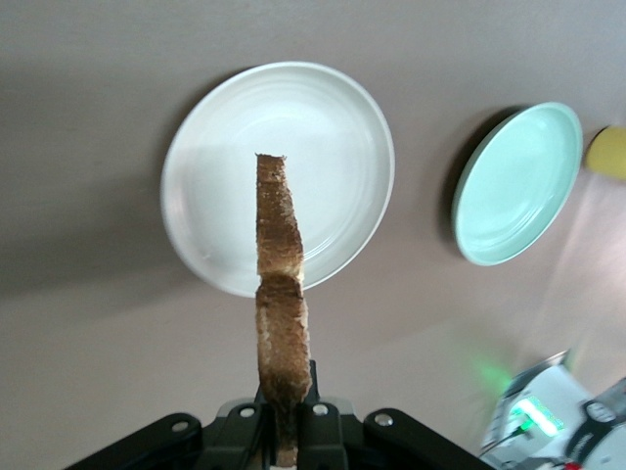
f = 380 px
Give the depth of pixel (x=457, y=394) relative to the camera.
Somewhere near 66.4 cm.
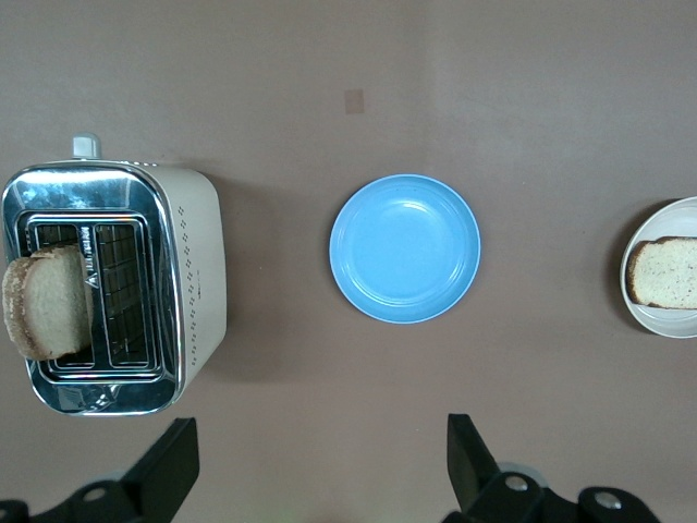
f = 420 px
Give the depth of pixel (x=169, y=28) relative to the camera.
Somewhere near 51.5 cm.
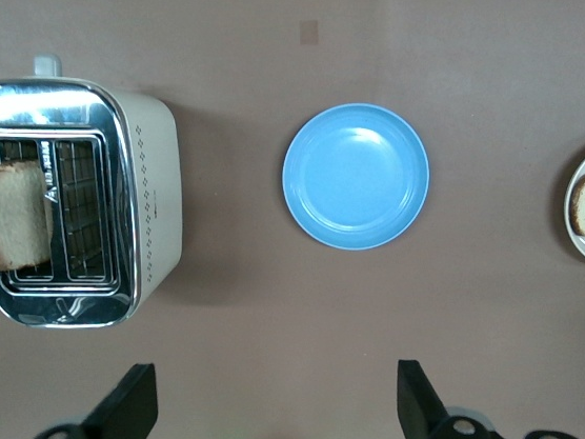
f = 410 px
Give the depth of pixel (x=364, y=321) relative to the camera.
Somewhere near 61.9 cm.
